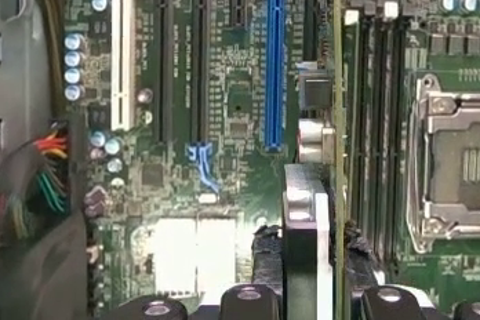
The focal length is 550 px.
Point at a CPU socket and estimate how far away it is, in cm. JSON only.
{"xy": [472, 142], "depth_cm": 30.9}
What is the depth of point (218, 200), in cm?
30.5
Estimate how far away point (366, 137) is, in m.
0.306
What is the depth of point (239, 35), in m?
0.300
